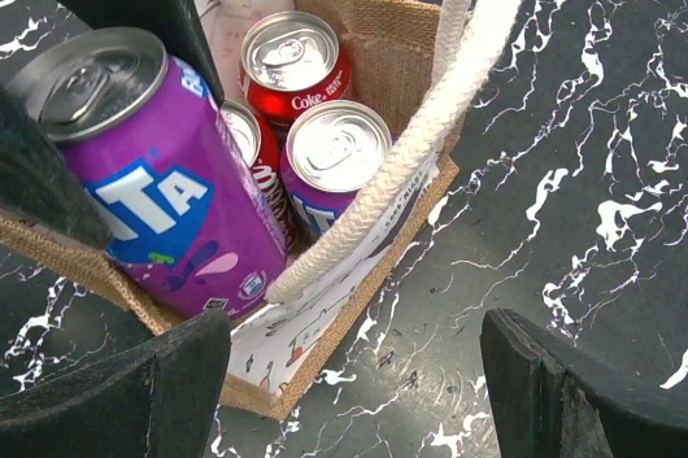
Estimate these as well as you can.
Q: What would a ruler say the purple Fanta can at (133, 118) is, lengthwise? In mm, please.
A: 122 mm
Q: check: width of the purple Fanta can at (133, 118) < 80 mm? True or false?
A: true
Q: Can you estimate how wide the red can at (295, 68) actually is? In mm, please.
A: 59 mm
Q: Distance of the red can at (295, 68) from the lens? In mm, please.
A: 277 mm
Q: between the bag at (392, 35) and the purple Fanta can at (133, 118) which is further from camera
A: the bag
